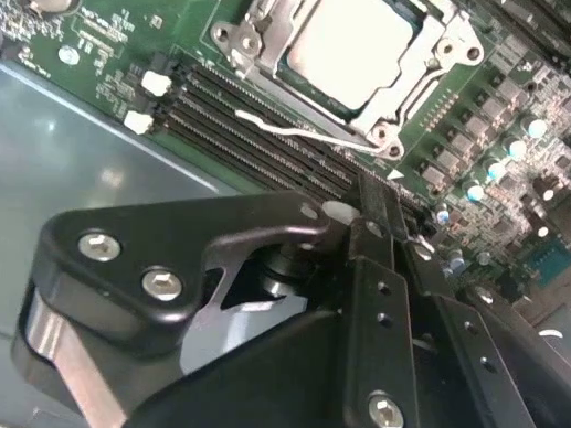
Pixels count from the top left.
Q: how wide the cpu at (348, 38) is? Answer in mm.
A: Somewhere near 44mm.
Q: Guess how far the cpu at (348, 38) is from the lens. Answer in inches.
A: The depth is 7.2in.
